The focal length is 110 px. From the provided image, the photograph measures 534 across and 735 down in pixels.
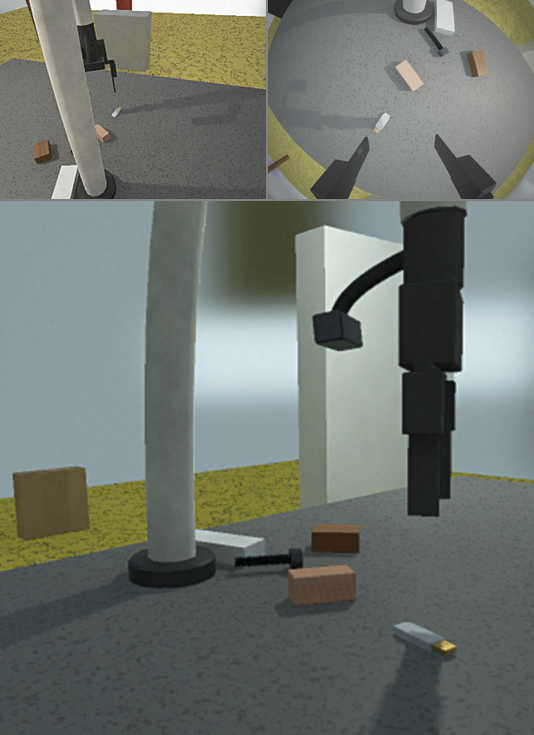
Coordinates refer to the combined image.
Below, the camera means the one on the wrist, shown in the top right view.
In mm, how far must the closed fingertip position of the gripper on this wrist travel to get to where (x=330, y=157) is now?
282

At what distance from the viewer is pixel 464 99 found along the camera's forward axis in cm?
21.4

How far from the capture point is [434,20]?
19.3cm

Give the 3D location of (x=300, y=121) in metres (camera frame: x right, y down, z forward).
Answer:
(-0.345, 0.075, 0.244)

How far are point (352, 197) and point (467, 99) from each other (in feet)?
6.702

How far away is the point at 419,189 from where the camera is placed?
0.253 meters

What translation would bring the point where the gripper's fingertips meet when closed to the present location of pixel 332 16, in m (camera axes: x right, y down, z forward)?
(-0.202, -0.304, 0.066)

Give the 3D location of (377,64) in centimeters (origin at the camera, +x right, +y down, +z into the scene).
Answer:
(-5.0, -7.5, 21.3)

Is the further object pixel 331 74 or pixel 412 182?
pixel 412 182

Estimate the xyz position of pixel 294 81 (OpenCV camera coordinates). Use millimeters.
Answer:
(-364, -60, 228)

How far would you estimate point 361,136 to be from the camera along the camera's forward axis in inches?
9.25

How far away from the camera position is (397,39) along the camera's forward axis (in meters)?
0.205

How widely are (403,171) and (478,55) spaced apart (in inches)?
13.47

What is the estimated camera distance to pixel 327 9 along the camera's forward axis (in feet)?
0.641

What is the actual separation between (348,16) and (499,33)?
1.471 ft

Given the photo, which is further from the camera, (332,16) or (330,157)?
(330,157)

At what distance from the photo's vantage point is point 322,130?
241mm

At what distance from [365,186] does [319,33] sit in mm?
506

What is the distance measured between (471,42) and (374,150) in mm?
361

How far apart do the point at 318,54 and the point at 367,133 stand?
9.98 inches

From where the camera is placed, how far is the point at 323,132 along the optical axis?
241 mm

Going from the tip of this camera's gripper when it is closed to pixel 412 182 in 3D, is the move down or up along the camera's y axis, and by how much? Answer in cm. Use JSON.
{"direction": "down", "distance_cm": 18.9}

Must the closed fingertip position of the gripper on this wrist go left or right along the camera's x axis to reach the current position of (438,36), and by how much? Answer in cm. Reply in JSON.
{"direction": "right", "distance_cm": 8.4}

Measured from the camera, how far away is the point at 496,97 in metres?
0.209
